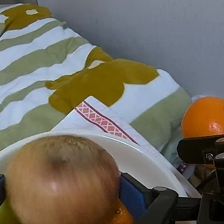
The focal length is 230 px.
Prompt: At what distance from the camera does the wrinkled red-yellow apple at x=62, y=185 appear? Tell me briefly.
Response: Depth: 0.111 meters.

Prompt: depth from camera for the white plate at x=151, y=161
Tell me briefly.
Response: About 0.207 meters.

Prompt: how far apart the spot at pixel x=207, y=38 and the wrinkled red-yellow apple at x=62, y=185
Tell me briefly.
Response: Estimated: 0.597 meters.

